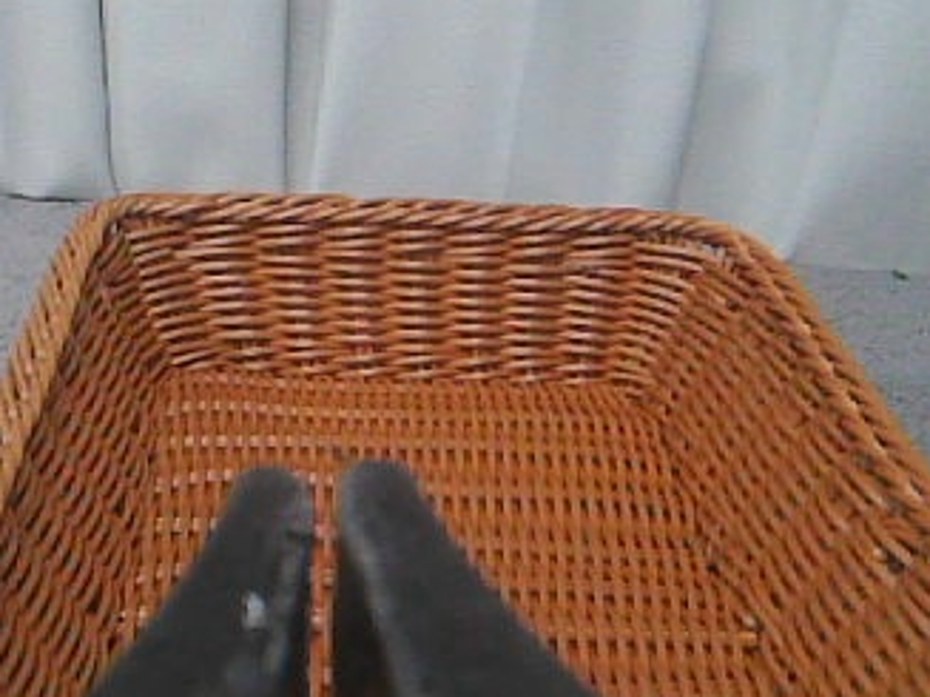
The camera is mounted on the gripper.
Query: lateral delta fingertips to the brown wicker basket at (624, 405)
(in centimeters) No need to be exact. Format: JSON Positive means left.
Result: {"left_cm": -11}
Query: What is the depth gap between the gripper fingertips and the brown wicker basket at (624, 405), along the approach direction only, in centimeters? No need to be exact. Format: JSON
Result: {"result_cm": 34}
